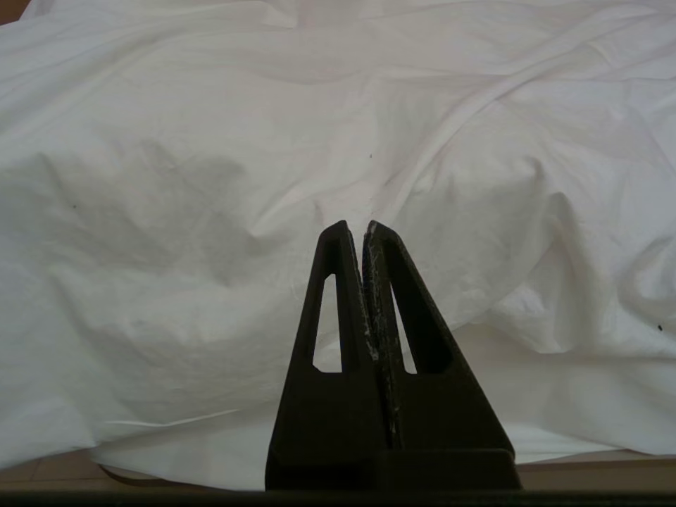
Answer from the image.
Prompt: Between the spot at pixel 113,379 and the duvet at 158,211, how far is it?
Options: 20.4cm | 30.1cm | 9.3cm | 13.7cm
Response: 13.7cm

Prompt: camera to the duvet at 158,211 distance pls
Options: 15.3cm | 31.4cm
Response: 31.4cm

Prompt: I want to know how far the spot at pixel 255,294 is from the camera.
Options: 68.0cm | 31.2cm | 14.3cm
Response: 31.2cm

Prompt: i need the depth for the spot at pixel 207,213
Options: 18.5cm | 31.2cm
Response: 31.2cm

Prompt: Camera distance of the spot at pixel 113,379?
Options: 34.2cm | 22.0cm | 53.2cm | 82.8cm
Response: 34.2cm

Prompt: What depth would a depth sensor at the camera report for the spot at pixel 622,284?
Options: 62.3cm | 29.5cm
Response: 29.5cm

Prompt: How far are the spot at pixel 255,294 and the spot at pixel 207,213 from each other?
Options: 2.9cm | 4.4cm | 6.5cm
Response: 6.5cm

